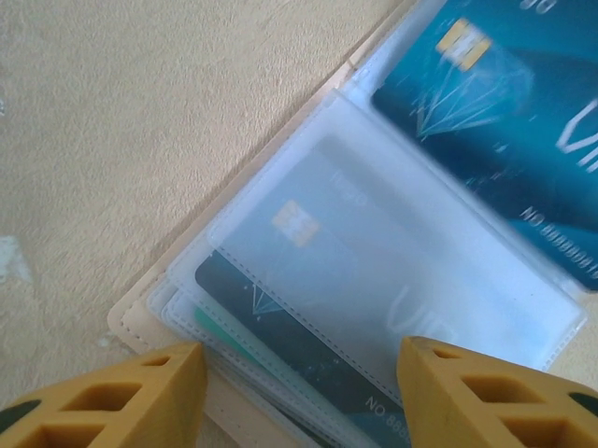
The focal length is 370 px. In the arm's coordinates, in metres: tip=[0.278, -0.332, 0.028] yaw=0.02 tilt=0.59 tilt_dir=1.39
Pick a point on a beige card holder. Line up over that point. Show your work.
Beige card holder: pixel (254, 425)
Where the gripper would land: (298, 354)
Offset right in the picture ~ -0.010 m
Offset up in the picture ~ -0.020 m
Picture right, in the arm's axes = (cos(yaw), sin(yaw)) = (cos(0.02), sin(0.02)) = (1.000, 0.020)
Picture up, in the arm's axes = (-sin(yaw), cos(yaw)) = (-0.020, 1.000)
Move = offset right * picture right + offset up * picture up = -0.010 * (1.000, 0.020) + (-0.020) * (-0.020, 1.000) = (-0.010, -0.020) m
New position = tip + move = (0.278, -0.332) + (-0.010, -0.020) = (0.268, -0.352) m
Length of the move = sqrt((-0.010)**2 + (-0.020)**2) = 0.022 m
Lined up before the move (within 0.02 m)? 0.022 >= 0.02, so no
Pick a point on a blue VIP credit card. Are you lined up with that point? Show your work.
Blue VIP credit card: pixel (492, 91)
Where the gripper would land: (298, 354)
Offset right in the picture ~ 0.050 m
Offset up in the picture ~ 0.069 m
Picture right, in the arm's axes = (cos(yaw), sin(yaw)) = (cos(0.02), sin(0.02)) = (1.000, 0.020)
Picture up, in the arm's axes = (-sin(yaw), cos(yaw)) = (-0.020, 1.000)
Move = offset right * picture right + offset up * picture up = 0.050 * (1.000, 0.020) + 0.069 * (-0.020, 1.000) = (0.049, 0.070) m
New position = tip + move = (0.278, -0.332) + (0.049, 0.070) = (0.327, -0.262) m
Length of the move = sqrt(0.049**2 + 0.070**2) = 0.085 m
Lined up (within 0.02 m)? 0.085 >= 0.02, so no
